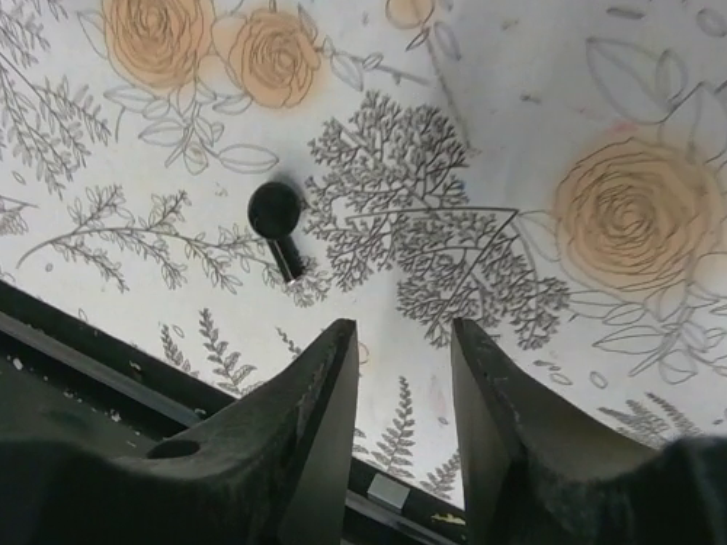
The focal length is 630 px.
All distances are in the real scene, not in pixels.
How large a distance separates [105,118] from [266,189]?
6.5 centimetres

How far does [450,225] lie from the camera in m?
0.173

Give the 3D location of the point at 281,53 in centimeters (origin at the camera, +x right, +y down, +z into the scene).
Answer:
(-2.3, -6.1, 17.6)

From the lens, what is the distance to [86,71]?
204 millimetres

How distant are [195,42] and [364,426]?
12.9cm

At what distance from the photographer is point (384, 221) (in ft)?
0.591

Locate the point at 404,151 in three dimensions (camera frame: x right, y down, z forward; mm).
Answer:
(12, -33, 171)

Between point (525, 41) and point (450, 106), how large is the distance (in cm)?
2.5

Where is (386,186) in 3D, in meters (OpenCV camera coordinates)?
(0.007, -0.024, 0.176)

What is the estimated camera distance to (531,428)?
8.1 centimetres

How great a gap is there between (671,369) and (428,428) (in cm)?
7.4

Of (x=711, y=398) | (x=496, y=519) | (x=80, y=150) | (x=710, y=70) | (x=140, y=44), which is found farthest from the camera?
(x=80, y=150)

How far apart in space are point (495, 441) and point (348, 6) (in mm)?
126

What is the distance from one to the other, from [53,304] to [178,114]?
9.9 cm

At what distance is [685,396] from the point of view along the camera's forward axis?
16.2cm

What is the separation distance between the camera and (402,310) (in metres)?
0.187

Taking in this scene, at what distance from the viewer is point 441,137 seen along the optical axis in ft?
0.543

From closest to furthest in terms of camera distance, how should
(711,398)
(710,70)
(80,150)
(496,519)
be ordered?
(496,519) < (710,70) < (711,398) < (80,150)

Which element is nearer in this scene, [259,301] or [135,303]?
[259,301]

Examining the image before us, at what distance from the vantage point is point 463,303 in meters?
0.179

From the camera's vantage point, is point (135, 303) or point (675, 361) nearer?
point (675, 361)

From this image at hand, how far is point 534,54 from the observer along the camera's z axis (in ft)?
0.491
